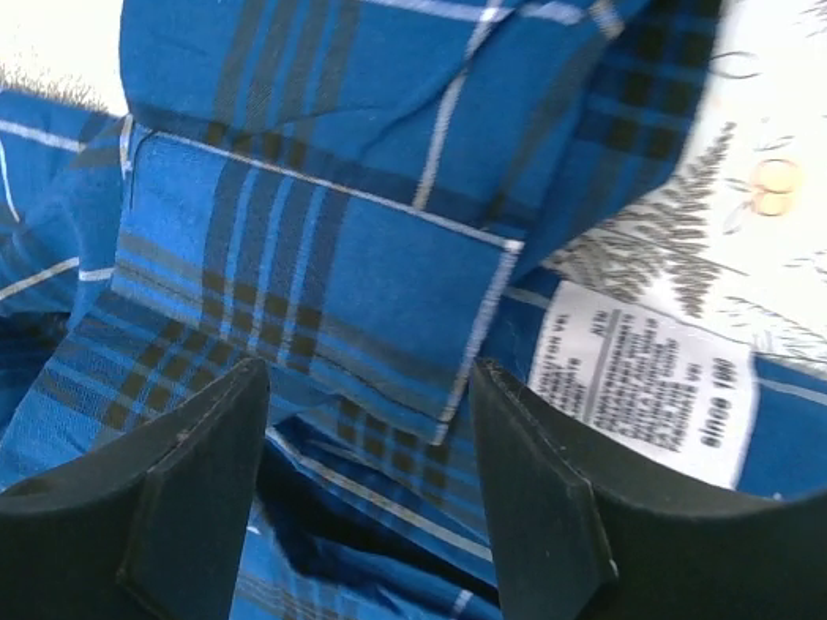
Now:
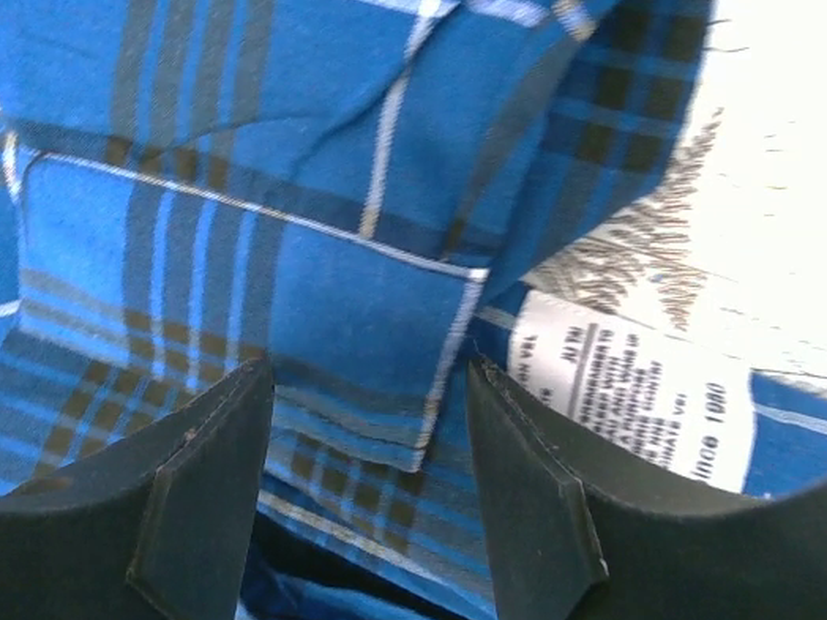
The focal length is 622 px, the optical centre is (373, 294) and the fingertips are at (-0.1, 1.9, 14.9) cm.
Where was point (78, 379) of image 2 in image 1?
[155, 335]
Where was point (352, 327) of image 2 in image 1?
[398, 291]
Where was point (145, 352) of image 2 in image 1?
[216, 312]
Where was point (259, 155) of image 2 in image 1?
[334, 140]
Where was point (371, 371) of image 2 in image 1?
[409, 336]
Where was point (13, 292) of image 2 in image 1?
[109, 259]
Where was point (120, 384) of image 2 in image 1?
[190, 342]
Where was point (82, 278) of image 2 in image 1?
[171, 241]
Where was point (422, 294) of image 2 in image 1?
[462, 259]
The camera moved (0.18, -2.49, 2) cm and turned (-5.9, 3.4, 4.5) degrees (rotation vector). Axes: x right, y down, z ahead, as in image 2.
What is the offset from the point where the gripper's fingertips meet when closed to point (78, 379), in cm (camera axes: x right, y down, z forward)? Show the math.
In image 1: (155, 335)
Lens distortion: small
With the camera's turn undone = (155, 335) rotated by (5.9, -3.4, -4.5) degrees = (115, 290)
Shift in y = 290 - 379 = -89 px
Pixels from centre = 290 - 294 = -4 px
Depth = (focal length · move down - pixels from centre · move ahead) / shift = (622 · (-2.49) - (-4) · 2) / (-89) = (-1548.78 - (-8)) / (-89) = -1540.78 / (-89) = 17.3 cm
Right of the camera = (x - centre x) · depth / focal length = (78 - 373) · 17.3 / 622 = -8.2 cm
Down from the camera = (y - centre y) · depth / focal length = (379 - 294) · 17.3 / 622 = 2.4 cm
Offset = (right, down, depth) - fingertips = (-8.2, 2.4, 17.3) - (-0.1, 1.9, 14.9) = (-8.1, 0.5, 2.4) cm
Between the fingers? no
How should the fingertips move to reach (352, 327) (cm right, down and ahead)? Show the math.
In image 1: (398, 291)
Lens distortion: small
With the camera's turn undone = (398, 291) rotated by (5.9, -3.4, -4.5) degrees = (358, 226)
Shift in y = 226 - 327 = -101 px
Pixels from centre = 226 - 294 = -68 px
Depth = (focal length · move down - pixels from centre · move ahead) / shift = (622 · (-2.49) - (-68) · 2) / (-101) = (-1548.78 - (-136)) / (-101) = -1412.78 / (-101) = 14.0 cm
Right of the camera = (x - centre x) · depth / focal length = (352 - 373) · 14.0 / 622 = -0.5 cm
Down from the camera = (y - centre y) · depth / focal length = (327 - 294) · 14.0 / 622 = 0.7 cm
Offset = (right, down, depth) - fingertips = (-0.5, 0.7, 14.0) - (-0.1, 1.9, 14.9) = (-0.4, -1.2, -0.9) cm
Between the fingers? maybe
